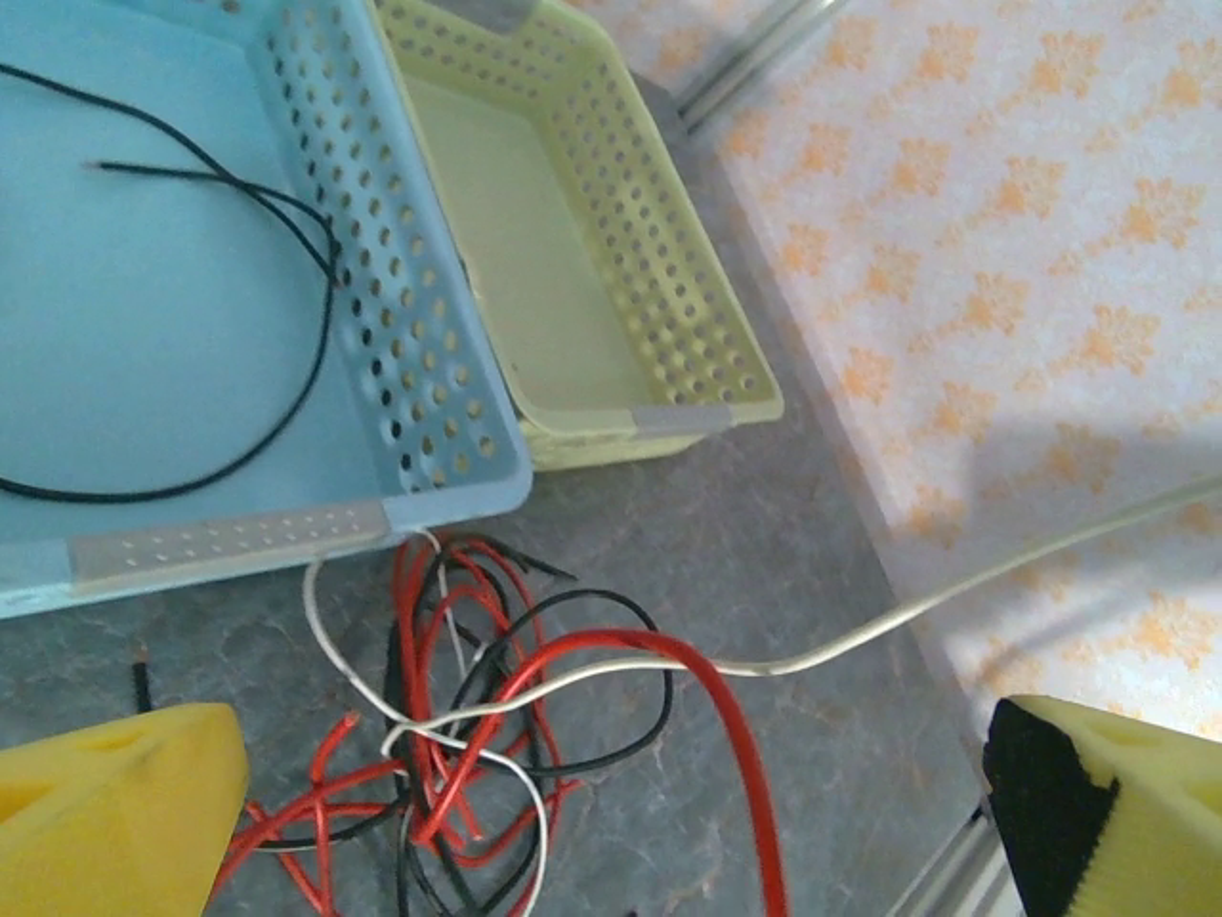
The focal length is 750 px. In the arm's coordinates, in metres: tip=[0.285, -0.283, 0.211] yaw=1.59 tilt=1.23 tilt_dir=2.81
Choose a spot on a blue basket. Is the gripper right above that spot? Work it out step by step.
Blue basket: pixel (411, 344)
Where the gripper would land: (131, 885)
Gap right in the image ≈ 0.026 m
Gap up in the image ≈ 0.192 m
Image right, in the arm's axes = (cos(yaw), sin(yaw)) = (cos(1.59), sin(1.59)) = (-0.019, 1.000)
Image up, in the arm's axes = (-sin(yaw), cos(yaw)) = (-1.000, -0.019)
Move = gap right × image right + gap up × image up = 0.026 × (-0.019, 1.000) + 0.192 × (-1.000, -0.019) = (-0.192, 0.022) m
Target = tip + move = (0.285, -0.283) + (-0.192, 0.022) = (0.093, -0.261) m
Length of the move = √((-0.192)² + 0.022²) = 0.193 m
Lined up (within 0.02 m)? 0.193 ≥ 0.02, so no
